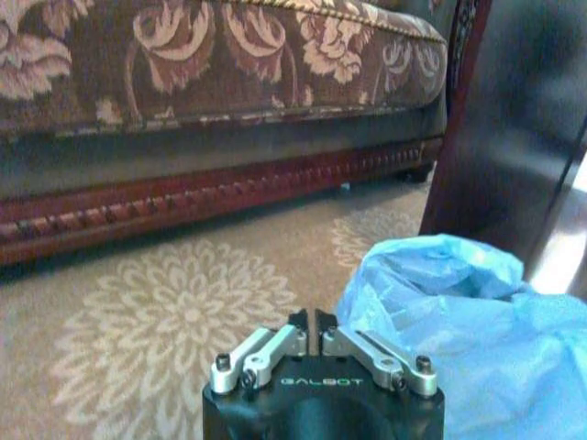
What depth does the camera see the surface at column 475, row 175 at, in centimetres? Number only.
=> 67.8
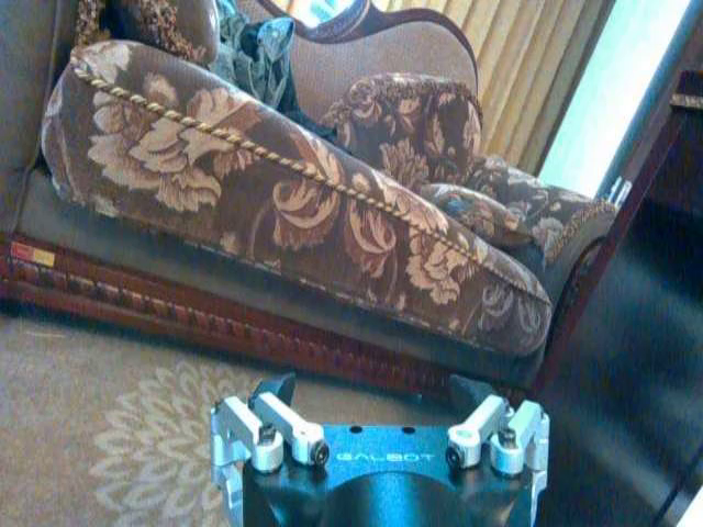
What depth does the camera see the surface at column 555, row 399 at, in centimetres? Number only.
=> 68.1
